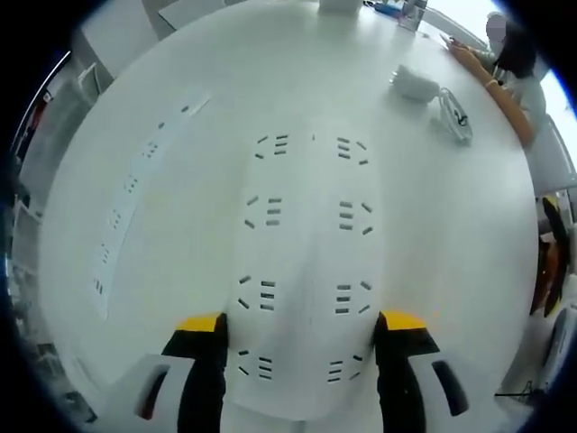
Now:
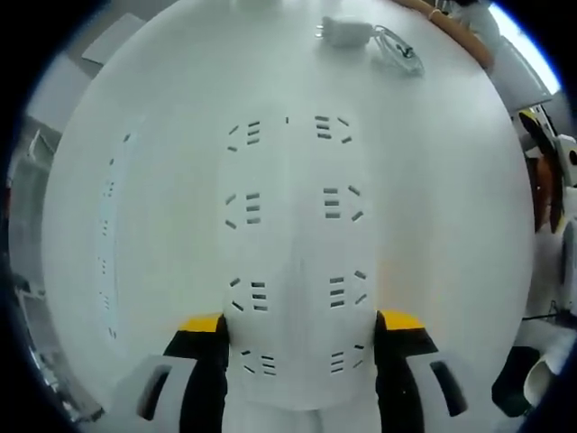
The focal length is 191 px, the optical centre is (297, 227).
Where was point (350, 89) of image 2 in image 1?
[406, 143]
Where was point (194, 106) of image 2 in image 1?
[261, 107]
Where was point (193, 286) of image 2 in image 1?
[207, 276]
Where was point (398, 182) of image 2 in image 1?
[425, 240]
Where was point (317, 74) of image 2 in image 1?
[382, 119]
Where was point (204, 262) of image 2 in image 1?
[228, 258]
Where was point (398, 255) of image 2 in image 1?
[406, 305]
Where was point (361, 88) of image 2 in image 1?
[415, 145]
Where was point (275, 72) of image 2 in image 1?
[345, 104]
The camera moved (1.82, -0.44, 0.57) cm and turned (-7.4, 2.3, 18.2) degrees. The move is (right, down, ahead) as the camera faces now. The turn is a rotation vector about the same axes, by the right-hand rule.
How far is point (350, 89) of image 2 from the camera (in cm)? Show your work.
Match in image 1: (406, 143)
Lens distortion: too large to triangulate
Depth by eye ≈ 12.9 cm
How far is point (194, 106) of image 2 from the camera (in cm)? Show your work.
Match in image 1: (261, 107)
Lens distortion: too large to triangulate
Depth by eye ≈ 13.0 cm
